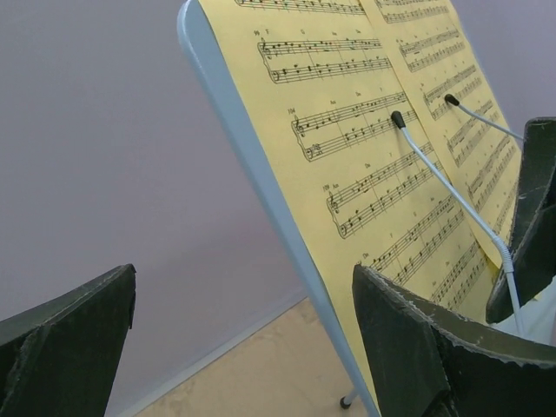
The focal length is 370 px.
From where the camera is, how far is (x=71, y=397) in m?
0.094

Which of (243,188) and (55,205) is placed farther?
(243,188)

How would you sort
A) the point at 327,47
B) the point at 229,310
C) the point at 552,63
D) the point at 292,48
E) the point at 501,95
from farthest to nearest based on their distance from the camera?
the point at 229,310 → the point at 501,95 → the point at 552,63 → the point at 327,47 → the point at 292,48

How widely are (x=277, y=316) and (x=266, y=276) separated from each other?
0.107 metres

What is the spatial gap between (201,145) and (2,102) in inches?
11.38

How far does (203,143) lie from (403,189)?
468 millimetres

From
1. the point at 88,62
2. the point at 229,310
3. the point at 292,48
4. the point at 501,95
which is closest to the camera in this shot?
the point at 292,48

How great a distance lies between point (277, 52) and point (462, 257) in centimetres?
19.0

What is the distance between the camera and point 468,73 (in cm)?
38.0

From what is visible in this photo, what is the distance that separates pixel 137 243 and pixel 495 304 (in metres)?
0.550

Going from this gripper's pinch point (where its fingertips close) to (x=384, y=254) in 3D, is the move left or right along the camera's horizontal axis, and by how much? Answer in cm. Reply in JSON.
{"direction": "right", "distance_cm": 7.3}

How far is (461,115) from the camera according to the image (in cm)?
34.3

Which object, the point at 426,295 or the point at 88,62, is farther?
the point at 88,62

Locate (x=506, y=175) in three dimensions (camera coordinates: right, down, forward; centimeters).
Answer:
(22.7, -3.3, 37.8)

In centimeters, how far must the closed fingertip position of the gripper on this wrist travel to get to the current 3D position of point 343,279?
5.8

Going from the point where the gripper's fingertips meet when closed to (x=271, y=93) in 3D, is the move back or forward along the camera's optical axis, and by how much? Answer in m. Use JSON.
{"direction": "forward", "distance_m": 0.035}

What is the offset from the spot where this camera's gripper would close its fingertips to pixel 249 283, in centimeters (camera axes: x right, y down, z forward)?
(-5.1, 14.5, 69.7)

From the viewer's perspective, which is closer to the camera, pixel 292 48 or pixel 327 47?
pixel 292 48

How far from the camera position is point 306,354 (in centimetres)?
80.0

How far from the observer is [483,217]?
310 millimetres

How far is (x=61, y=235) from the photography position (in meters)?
0.538

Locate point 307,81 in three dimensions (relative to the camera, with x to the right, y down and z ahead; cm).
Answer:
(1.6, -6.9, 20.4)

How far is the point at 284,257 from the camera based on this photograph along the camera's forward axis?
2.940 feet

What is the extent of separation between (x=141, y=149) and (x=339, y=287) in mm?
484

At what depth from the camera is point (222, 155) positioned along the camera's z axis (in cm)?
68.1

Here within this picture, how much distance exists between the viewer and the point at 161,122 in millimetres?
584

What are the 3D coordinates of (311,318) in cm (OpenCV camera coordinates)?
(7.8, 26.1, 88.8)
